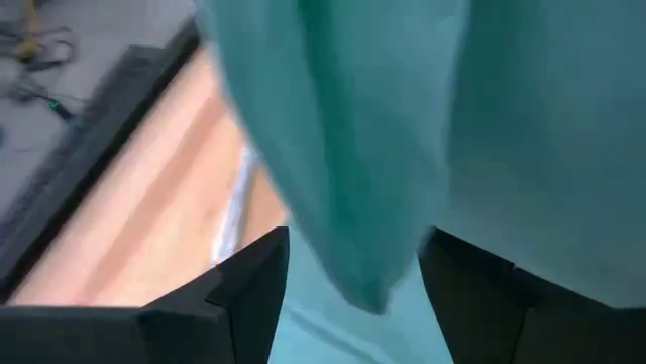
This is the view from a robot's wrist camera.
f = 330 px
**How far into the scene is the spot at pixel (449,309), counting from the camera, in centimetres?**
Estimated at 8.6 cm.

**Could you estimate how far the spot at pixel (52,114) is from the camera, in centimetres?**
Somewhere near 155.7 cm.

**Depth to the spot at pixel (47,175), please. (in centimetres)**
60.9 cm.

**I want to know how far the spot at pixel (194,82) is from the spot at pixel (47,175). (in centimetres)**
Somewhere around 47.2 cm.

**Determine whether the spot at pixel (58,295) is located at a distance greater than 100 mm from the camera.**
yes

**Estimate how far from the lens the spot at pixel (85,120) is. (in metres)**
0.654 m.

